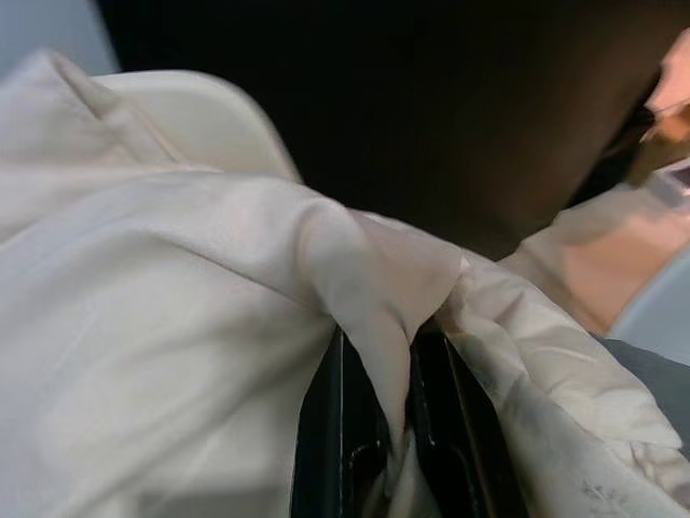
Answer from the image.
(1) What's the camera depth reading for the point at [499, 344]? (Unit: cm) A rough figure will do.
Solution: 9 cm.
(2) Given 14 cm, is the point at [432, 500] nearer the camera than that? Write 1 for yes and 0 for no.
Solution: 1
(3) Are the camera and the point at [301, 317] less than 20 cm apart? Write 1 for yes and 0 for no.
Solution: 1
(4) Does the point at [571, 344] sit beyond the 27 cm mark from the camera? Write 1 for yes and 0 for no.
Solution: 0
(5) camera to the point at [599, 144] distance pls
(Unit: cm) A rough figure will do.
Solution: 89 cm.
(6) Does the point at [334, 460] lie farther from the camera than the point at [577, 159]? Write 1 for yes and 0 for no.
Solution: 0
